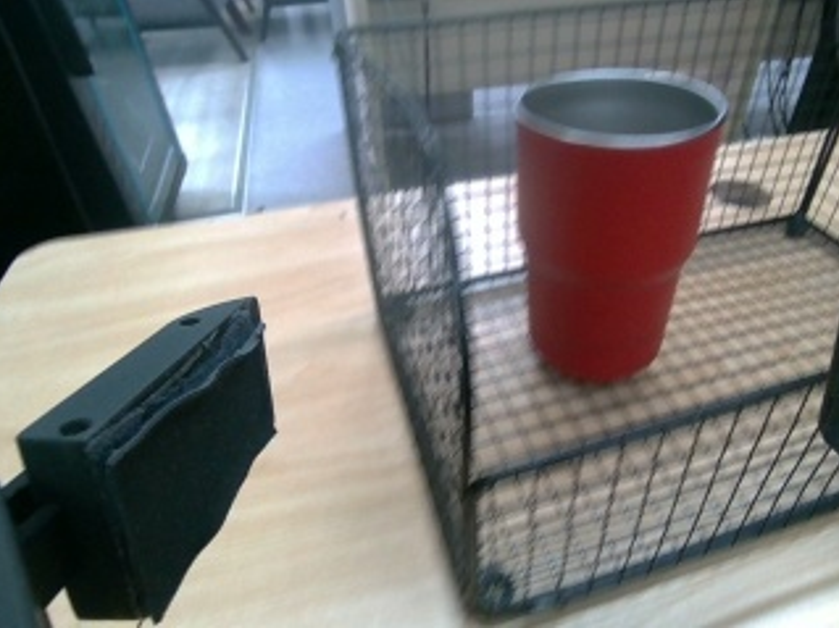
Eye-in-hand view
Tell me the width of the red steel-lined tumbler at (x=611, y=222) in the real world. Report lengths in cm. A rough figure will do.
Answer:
Probably around 8 centimetres.
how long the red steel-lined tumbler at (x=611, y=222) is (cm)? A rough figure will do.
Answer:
It's about 15 centimetres long.
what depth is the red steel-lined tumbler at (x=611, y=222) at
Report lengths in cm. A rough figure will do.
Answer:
Maybe 22 centimetres.
